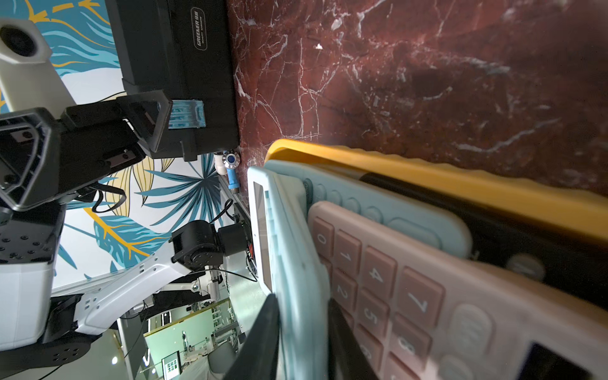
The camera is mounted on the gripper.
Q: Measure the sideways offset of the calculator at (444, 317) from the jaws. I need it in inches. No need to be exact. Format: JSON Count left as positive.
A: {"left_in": -2}
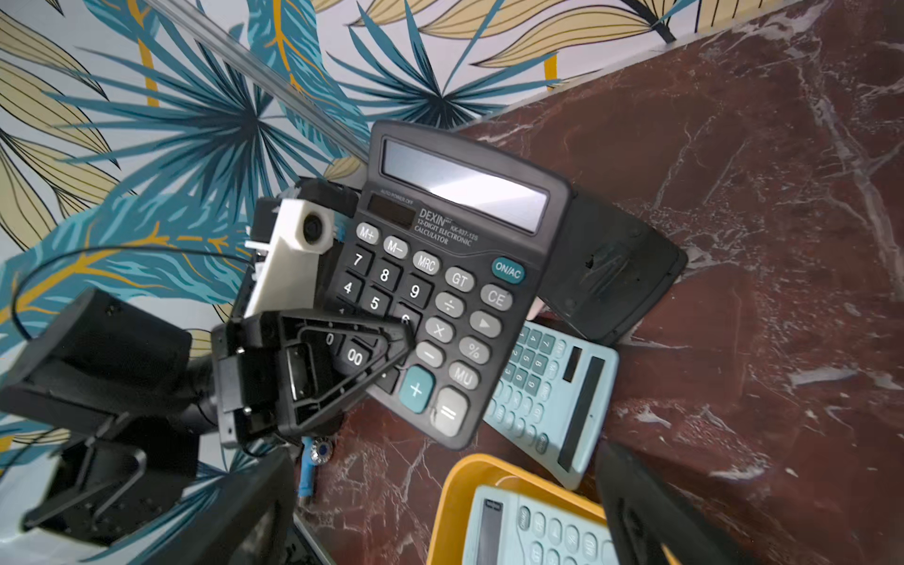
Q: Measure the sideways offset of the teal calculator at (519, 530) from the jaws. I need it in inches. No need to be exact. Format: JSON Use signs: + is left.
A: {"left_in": -3}
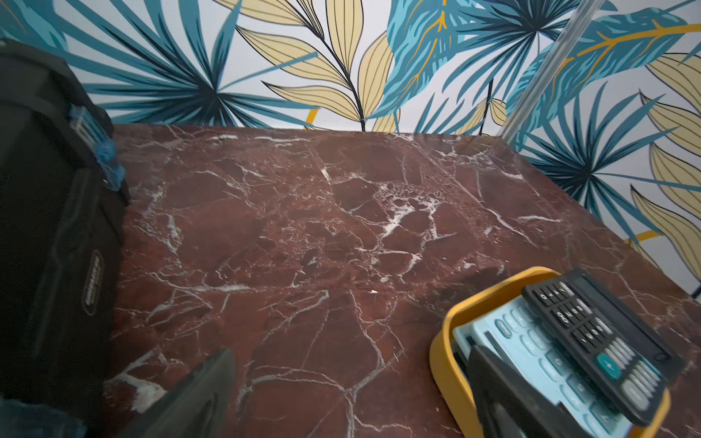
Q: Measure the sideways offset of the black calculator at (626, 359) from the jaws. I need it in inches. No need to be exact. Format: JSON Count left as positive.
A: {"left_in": -10}
